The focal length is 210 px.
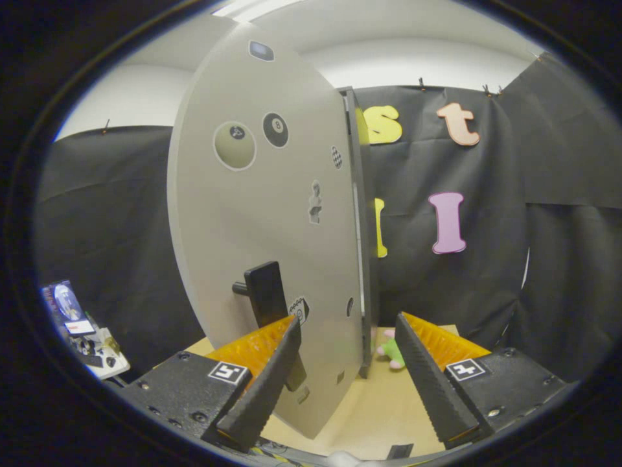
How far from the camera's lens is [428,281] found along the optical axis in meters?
0.869

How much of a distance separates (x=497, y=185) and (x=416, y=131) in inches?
19.20

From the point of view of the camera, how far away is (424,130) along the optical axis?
0.768 metres

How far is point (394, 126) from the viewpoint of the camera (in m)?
0.833

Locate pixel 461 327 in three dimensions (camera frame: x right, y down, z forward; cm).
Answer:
(79.4, 59.4, 79.7)

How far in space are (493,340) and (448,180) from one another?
1108 mm

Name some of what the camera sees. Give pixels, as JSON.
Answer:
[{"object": "bare counter", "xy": [373, 408]}, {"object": "lone cabinet door", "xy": [264, 214]}]

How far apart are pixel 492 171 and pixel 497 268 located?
54.2cm

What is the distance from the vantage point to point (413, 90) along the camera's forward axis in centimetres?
72.9

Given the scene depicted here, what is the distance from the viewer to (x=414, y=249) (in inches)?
34.87

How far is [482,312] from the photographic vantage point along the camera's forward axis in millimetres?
733

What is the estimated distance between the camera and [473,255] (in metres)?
0.747

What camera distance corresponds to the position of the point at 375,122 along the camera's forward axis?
875 millimetres

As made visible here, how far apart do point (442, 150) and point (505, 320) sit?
110.7 centimetres

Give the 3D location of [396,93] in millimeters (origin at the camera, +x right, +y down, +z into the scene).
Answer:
(410, -851, 779)
